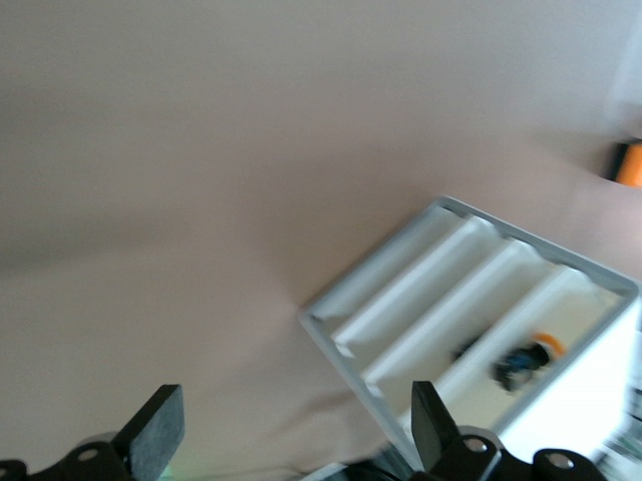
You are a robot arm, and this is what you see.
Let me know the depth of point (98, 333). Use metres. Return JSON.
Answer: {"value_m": 0.439}
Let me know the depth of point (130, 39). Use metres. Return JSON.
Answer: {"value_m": 0.333}
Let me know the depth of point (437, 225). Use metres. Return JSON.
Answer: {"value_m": 0.571}
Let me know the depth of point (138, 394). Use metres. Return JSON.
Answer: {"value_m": 0.500}
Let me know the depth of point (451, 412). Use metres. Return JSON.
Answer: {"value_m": 0.420}
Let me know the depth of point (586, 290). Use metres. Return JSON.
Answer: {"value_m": 0.422}
